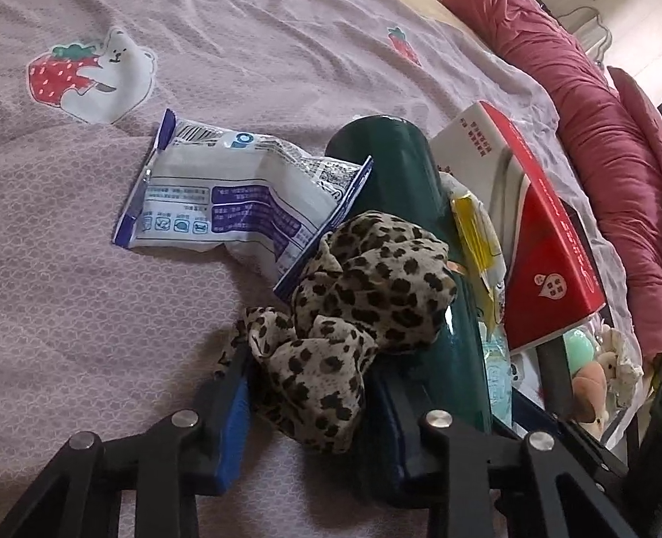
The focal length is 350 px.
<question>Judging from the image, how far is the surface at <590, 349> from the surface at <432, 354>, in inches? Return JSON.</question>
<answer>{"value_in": 9.8}</answer>
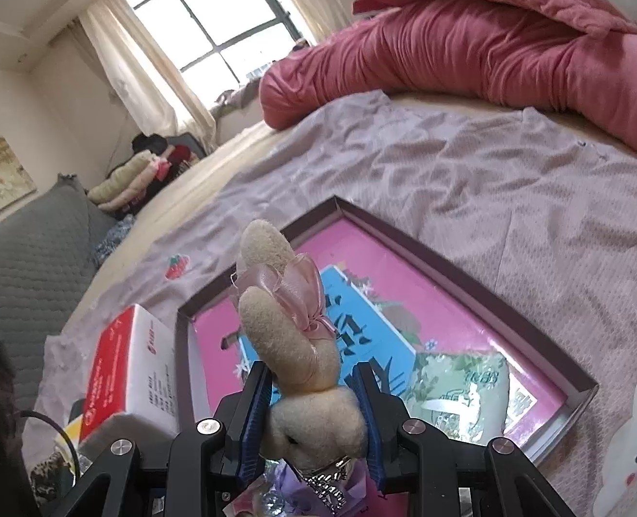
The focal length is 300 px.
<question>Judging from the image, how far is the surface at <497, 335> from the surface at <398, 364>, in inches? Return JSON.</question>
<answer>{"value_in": 2.7}</answer>
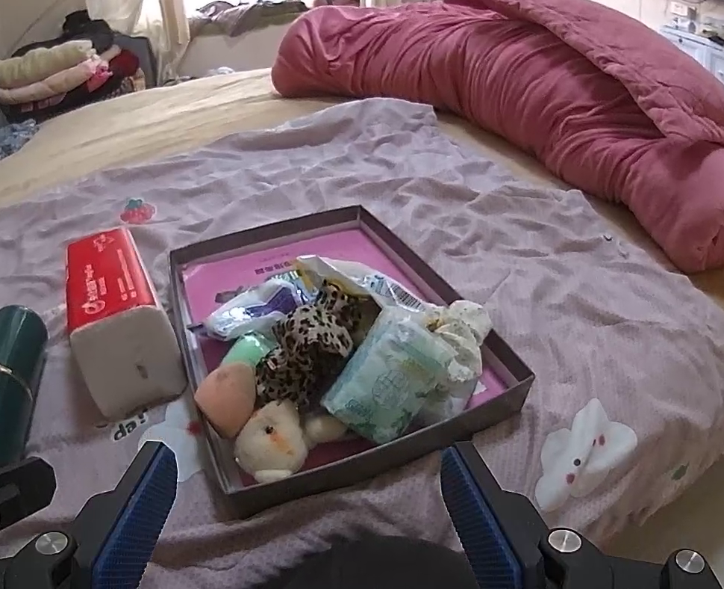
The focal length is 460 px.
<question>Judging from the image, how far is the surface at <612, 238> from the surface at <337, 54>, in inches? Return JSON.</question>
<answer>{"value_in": 35.2}</answer>
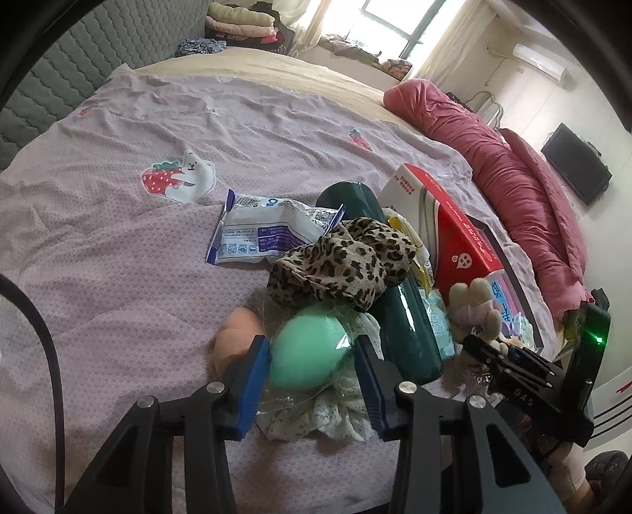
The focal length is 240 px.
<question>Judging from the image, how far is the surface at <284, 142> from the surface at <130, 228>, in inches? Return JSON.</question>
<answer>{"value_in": 10.9}</answer>
